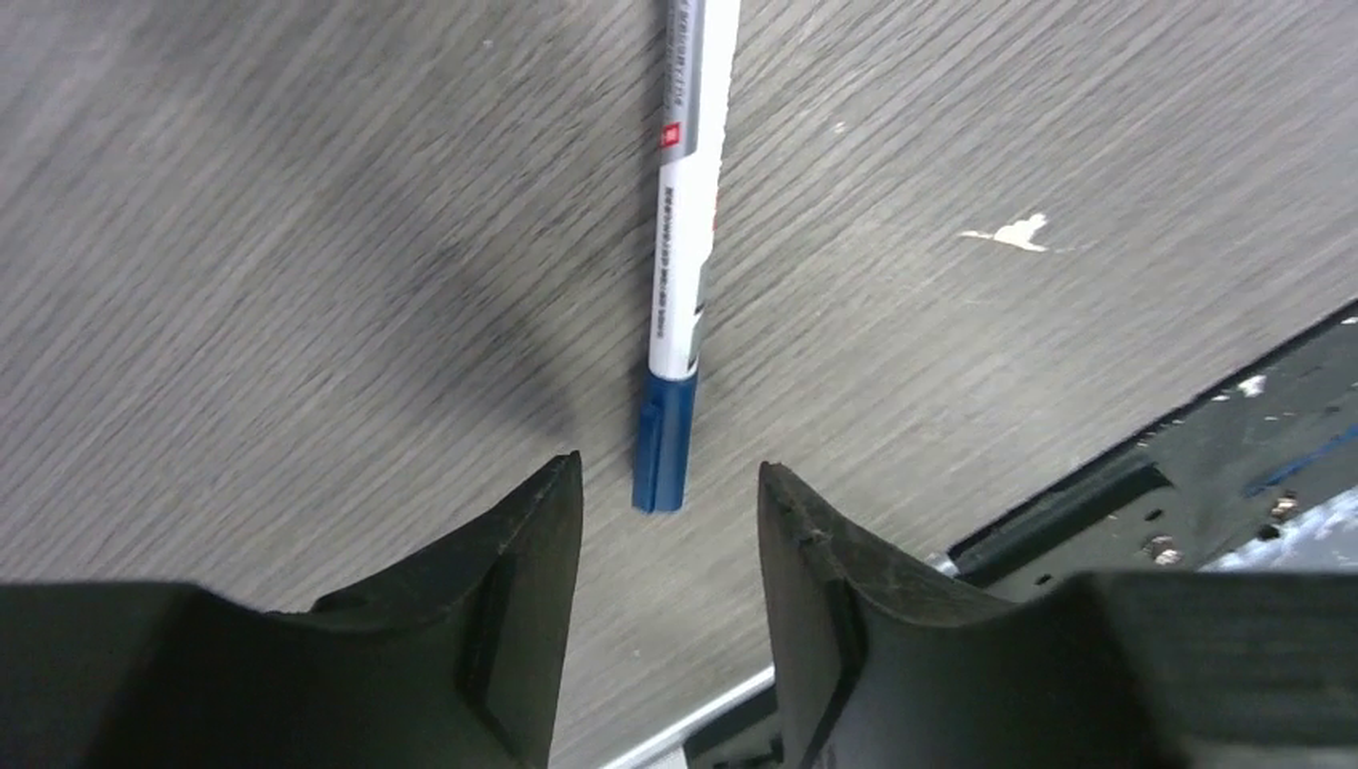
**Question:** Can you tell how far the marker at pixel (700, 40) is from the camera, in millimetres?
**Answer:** 107

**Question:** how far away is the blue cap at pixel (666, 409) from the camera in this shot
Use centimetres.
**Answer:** 15

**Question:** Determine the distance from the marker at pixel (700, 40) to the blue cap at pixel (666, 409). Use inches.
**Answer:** 3

